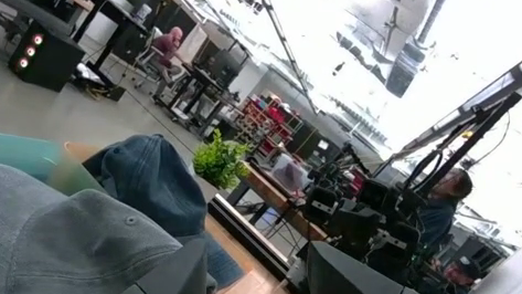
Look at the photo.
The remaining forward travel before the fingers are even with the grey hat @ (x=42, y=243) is 12.9 cm.
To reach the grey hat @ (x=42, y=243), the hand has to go left.
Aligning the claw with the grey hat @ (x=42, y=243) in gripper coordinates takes 14.5 cm left and 6.2 cm down.
